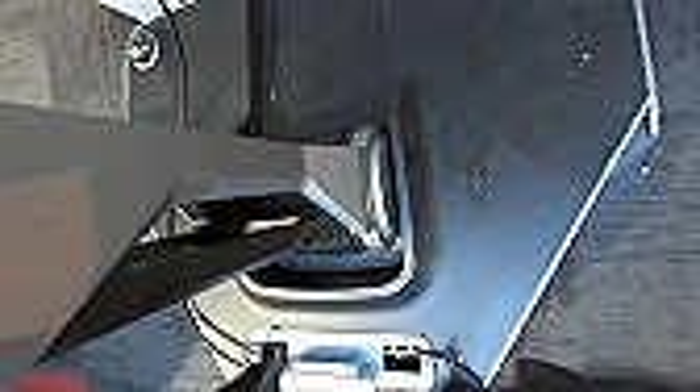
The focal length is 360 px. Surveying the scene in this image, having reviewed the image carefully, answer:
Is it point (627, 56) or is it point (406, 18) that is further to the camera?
point (406, 18)

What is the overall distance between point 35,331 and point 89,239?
2.8cm

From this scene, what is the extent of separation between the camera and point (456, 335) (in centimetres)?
37.1

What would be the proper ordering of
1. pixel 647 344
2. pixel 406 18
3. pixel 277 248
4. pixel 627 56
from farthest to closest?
pixel 647 344 > pixel 406 18 > pixel 627 56 > pixel 277 248

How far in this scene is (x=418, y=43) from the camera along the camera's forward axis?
40.1cm

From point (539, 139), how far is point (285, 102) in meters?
0.308

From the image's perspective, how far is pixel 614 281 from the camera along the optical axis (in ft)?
1.948

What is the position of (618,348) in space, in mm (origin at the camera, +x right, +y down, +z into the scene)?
(464, 247, 599)

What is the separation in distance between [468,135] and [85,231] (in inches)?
13.64

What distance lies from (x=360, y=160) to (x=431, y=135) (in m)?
0.117

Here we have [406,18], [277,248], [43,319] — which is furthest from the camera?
[406,18]

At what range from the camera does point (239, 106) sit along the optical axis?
0.481m

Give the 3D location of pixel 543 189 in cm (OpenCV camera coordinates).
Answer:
(19.6, -0.9, 34.8)

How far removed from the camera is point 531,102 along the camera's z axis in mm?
356

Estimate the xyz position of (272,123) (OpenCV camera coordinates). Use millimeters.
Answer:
(-90, -103, 489)

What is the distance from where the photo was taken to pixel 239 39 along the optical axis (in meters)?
0.488

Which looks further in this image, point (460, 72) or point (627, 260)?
point (627, 260)

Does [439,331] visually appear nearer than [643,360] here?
Yes

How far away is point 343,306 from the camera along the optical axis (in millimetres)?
410

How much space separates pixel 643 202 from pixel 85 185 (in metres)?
0.725

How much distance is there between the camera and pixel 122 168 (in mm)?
123

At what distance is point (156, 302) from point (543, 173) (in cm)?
34.4

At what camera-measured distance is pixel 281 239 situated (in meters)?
0.230
